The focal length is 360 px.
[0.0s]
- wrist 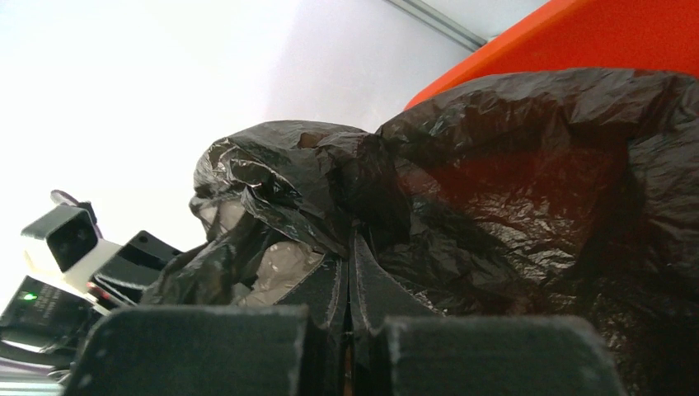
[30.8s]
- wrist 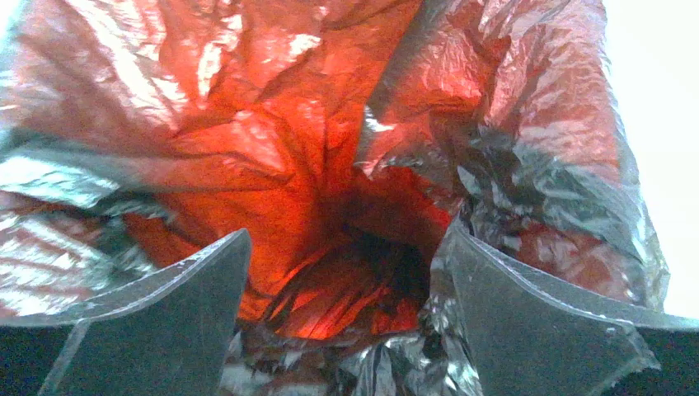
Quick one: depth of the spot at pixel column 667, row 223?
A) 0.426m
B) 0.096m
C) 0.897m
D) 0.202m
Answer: A
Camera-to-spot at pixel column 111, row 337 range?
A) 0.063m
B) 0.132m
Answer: A
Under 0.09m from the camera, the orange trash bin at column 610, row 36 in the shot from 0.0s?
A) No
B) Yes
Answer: A
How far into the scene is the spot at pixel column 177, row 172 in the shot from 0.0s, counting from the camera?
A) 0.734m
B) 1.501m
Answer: A
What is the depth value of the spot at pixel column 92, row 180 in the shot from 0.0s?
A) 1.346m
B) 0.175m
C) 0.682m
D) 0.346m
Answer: C
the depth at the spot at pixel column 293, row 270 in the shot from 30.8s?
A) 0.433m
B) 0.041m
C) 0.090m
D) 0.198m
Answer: A
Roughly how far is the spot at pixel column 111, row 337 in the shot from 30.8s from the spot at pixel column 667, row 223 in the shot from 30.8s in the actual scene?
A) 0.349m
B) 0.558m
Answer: B
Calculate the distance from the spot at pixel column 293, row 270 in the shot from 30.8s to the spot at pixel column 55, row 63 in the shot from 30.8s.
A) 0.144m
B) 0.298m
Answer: B
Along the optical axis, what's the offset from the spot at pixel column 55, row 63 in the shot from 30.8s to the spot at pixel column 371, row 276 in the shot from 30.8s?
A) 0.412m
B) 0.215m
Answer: B
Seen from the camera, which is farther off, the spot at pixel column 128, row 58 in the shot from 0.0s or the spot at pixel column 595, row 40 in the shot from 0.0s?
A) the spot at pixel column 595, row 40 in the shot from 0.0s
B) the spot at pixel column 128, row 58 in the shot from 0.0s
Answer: B
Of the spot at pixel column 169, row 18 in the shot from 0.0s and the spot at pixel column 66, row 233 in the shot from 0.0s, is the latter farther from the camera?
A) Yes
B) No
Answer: B
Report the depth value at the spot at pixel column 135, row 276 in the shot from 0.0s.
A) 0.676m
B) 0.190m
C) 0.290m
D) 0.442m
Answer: C
